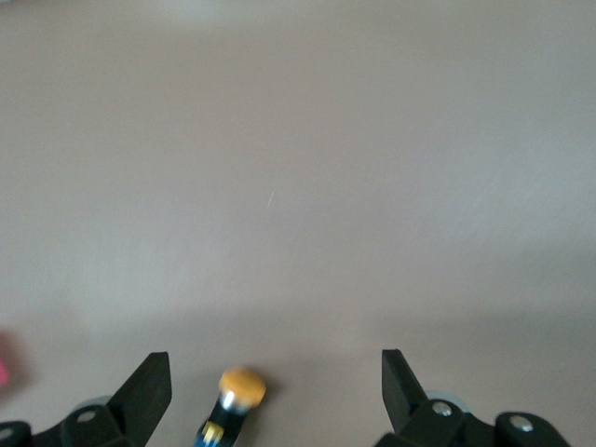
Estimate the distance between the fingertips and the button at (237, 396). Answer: 15.3 cm away.
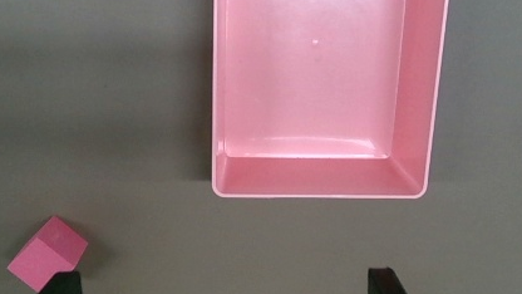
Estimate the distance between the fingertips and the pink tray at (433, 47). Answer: 42.7 cm away.
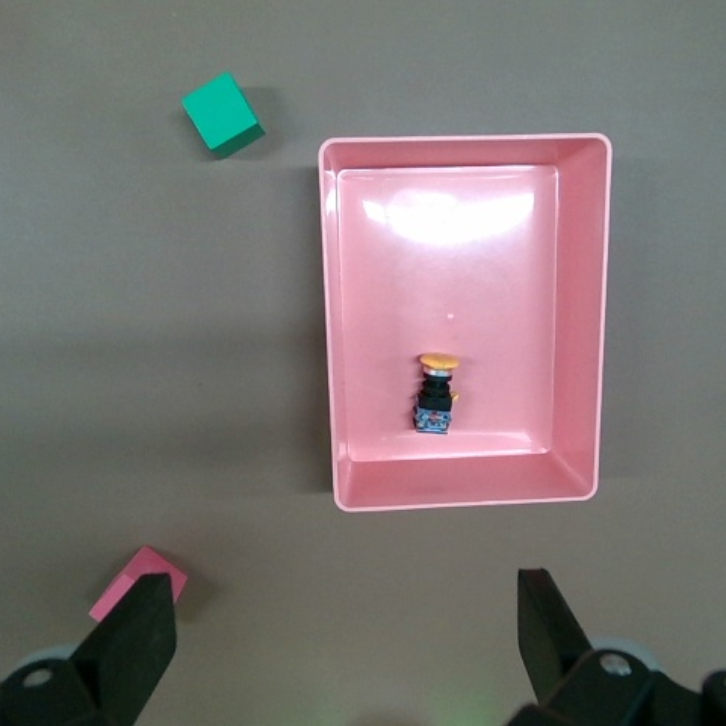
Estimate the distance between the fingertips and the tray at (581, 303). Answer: 44.2 cm away.
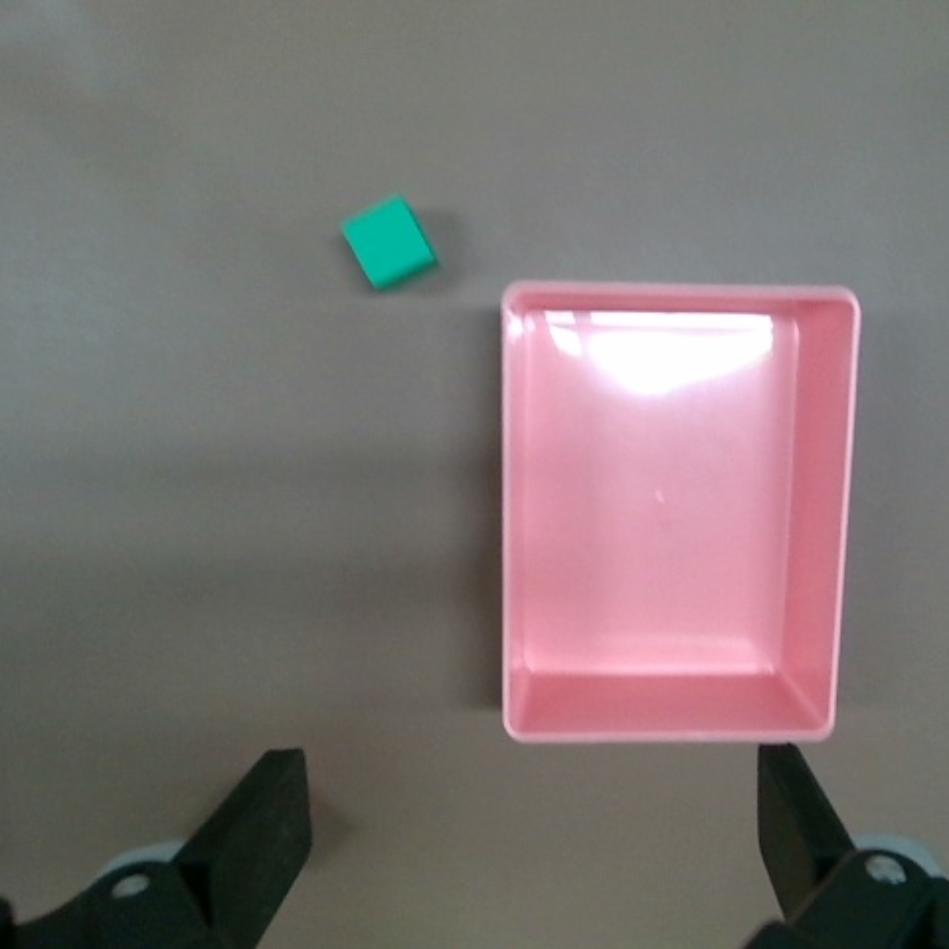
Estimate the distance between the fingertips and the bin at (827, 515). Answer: 44.2 cm away.
